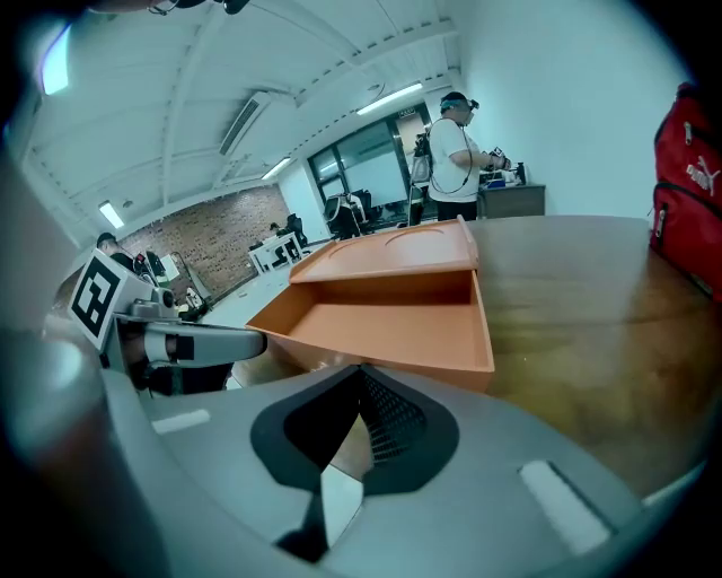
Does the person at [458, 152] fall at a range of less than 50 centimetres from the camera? no
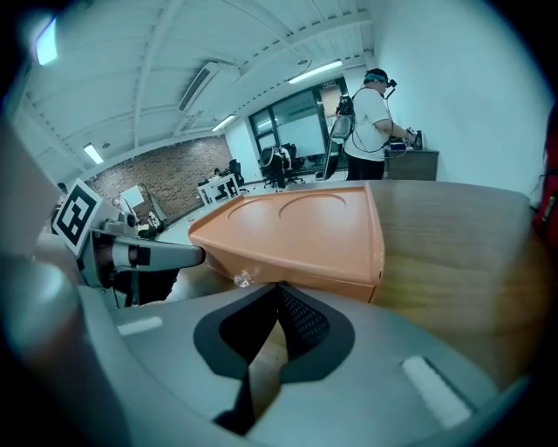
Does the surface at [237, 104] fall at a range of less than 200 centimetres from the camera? no
